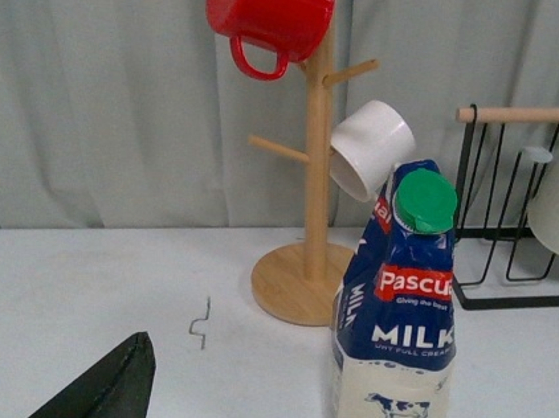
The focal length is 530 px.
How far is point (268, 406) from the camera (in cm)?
40.4
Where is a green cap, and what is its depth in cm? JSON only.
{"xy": [424, 200], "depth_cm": 25.8}
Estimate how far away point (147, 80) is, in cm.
49.7
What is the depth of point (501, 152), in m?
0.549
